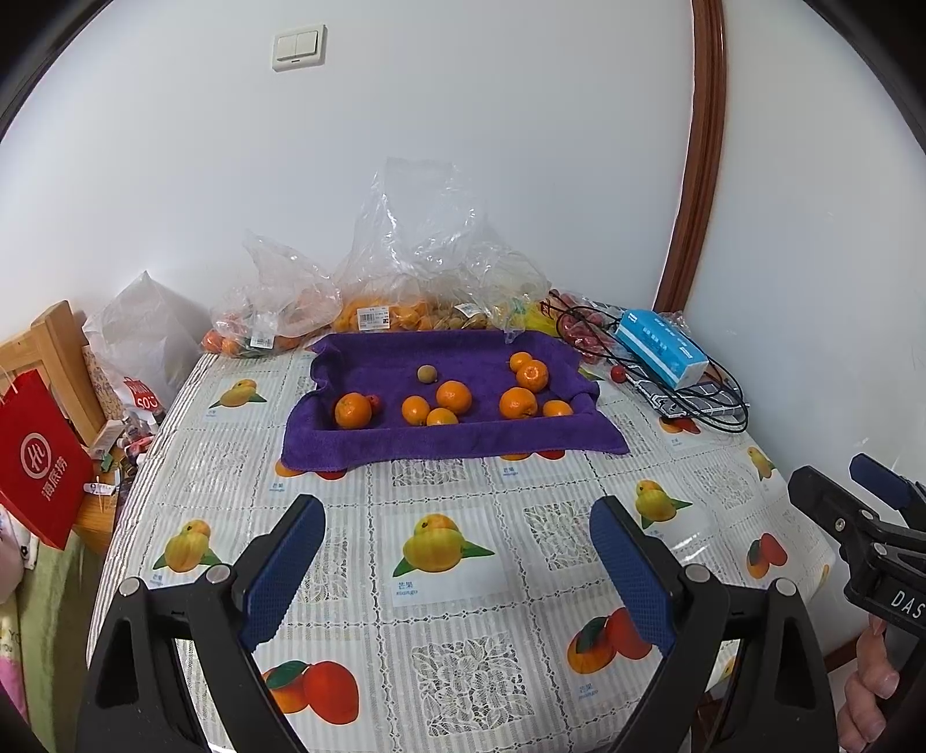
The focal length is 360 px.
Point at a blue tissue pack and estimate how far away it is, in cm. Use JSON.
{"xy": [680, 364], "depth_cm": 47.3}
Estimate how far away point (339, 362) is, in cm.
47.0
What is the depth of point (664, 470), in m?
0.381
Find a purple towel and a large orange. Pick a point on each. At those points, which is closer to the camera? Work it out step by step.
Purple towel: at (381, 364), depth ~ 50.2 cm
Large orange: at (455, 395), depth ~ 40.8 cm
Depths: 40.8 < 50.2
Closer: large orange
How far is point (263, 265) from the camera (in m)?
0.412
